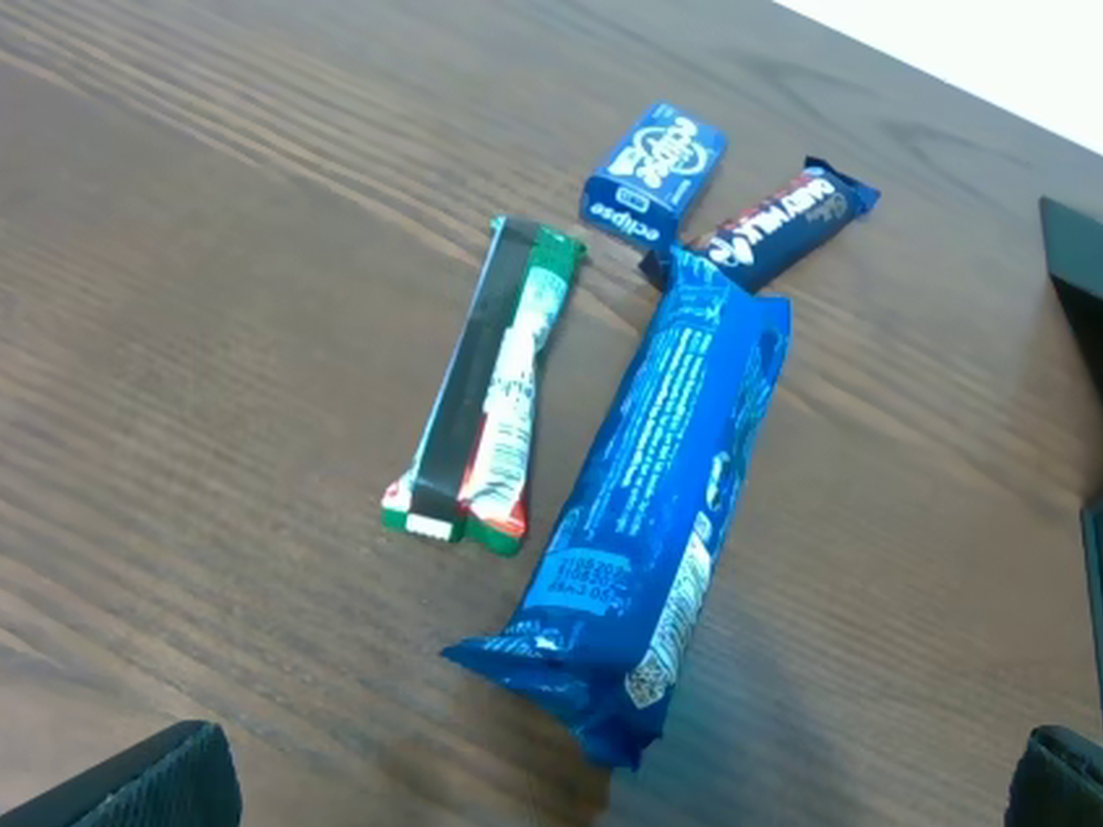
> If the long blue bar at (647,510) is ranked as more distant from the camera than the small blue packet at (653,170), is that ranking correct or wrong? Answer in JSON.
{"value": "wrong"}
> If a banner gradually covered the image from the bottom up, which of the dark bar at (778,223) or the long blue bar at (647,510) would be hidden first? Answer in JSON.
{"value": "the long blue bar"}
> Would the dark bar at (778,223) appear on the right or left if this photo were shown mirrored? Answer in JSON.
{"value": "left"}
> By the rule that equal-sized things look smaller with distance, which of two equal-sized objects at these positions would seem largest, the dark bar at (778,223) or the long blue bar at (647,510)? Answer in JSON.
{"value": "the long blue bar"}
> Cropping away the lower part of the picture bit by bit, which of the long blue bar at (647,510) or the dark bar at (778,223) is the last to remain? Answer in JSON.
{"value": "the dark bar"}
